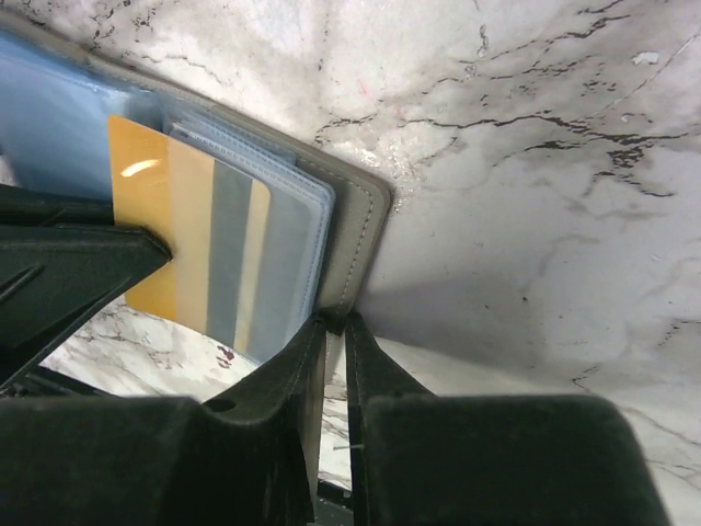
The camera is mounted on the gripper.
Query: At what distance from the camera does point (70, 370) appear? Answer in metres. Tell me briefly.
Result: The estimated depth of point (70, 370) from the camera is 0.368 metres.
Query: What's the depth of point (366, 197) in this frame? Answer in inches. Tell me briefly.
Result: The estimated depth of point (366, 197) from the camera is 4.6 inches.
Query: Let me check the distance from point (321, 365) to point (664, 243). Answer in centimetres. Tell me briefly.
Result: The actual distance between point (321, 365) and point (664, 243) is close to 9.7 centimetres.
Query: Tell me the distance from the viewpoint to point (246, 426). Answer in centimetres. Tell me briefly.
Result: The distance between the lens and point (246, 426) is 4.9 centimetres.
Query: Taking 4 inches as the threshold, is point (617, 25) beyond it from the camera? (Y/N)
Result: N
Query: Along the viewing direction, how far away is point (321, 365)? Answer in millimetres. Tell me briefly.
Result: Along the camera's viewing axis, point (321, 365) is 138 millimetres out.
